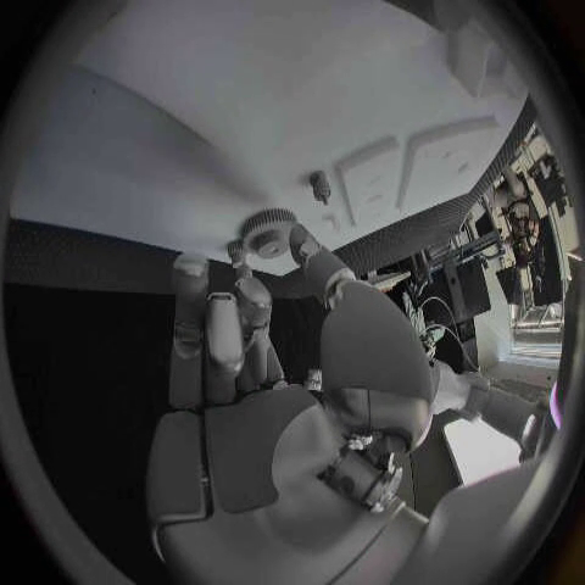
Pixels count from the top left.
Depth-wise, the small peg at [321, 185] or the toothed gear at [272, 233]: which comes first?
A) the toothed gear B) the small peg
B)
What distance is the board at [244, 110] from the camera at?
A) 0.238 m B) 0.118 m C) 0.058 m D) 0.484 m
C)
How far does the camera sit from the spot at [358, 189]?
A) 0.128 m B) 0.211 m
A)
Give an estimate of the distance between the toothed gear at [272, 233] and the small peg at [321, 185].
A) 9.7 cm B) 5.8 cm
B)
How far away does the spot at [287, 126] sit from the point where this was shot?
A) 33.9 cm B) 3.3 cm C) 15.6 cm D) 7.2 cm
D)
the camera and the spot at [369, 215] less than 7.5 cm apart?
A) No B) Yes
A)
